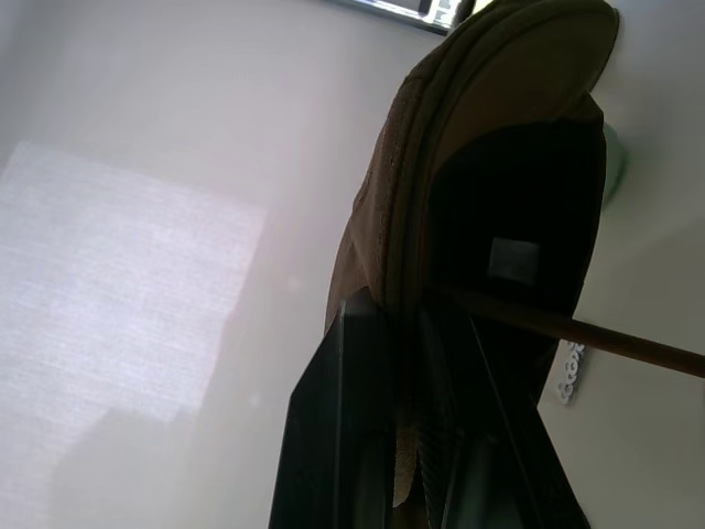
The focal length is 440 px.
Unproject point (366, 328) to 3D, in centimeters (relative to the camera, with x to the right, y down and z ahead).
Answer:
(0.3, 1.1, 7.4)

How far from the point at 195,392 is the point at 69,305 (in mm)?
263

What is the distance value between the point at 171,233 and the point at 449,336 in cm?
75.4

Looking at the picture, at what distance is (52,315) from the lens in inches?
28.74

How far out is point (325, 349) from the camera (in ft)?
0.23

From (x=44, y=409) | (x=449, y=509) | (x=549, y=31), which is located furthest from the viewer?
(x=44, y=409)

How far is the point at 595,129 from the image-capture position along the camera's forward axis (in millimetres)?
155

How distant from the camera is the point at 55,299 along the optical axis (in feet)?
2.41

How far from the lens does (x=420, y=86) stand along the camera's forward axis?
8.1 cm

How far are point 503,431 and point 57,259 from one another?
864 millimetres

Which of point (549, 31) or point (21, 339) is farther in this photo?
point (21, 339)

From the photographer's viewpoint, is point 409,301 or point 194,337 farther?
point 194,337

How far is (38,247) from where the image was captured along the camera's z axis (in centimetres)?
74.6

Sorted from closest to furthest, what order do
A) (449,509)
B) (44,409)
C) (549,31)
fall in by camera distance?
1. (449,509)
2. (549,31)
3. (44,409)

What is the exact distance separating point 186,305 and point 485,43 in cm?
72.6

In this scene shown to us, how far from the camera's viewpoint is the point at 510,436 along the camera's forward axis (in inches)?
2.41

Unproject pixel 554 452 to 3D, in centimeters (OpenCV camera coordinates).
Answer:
(2.9, 2.7, 6.1)

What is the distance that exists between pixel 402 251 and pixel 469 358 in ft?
0.08

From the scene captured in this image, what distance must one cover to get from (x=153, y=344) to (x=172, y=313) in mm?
59

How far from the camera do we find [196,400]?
72.0 centimetres

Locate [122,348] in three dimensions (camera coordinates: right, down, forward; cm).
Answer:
(-38.0, 13.8, 71.9)

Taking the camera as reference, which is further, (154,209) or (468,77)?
(154,209)

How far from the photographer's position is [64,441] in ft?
2.31
